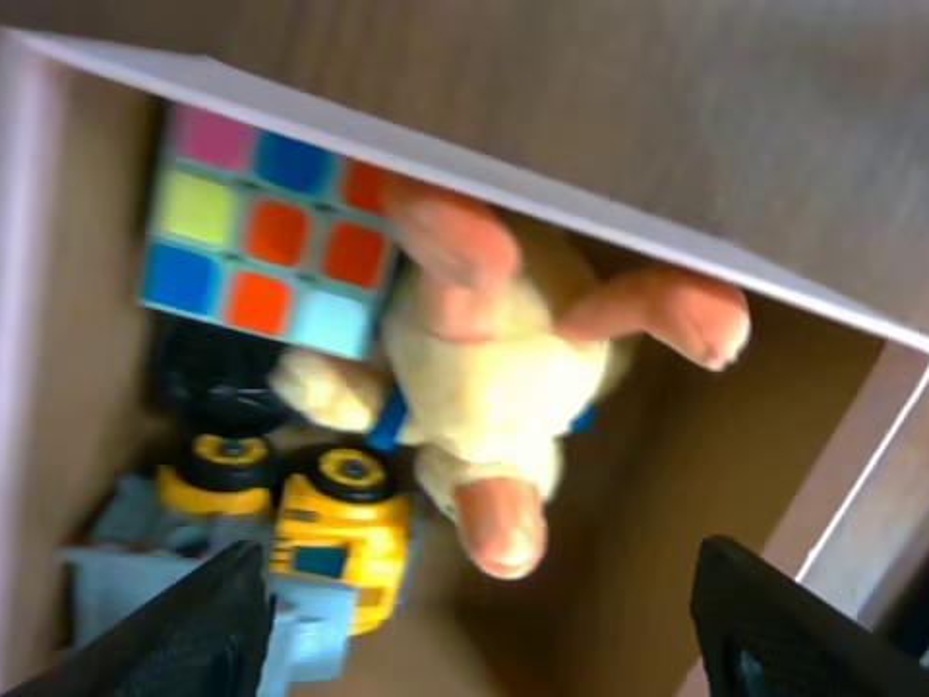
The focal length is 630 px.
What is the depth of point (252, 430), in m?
0.21
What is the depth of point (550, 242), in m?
0.16
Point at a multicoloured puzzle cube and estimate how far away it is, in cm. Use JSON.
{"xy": [273, 254], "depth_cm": 15.4}
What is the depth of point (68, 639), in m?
0.19
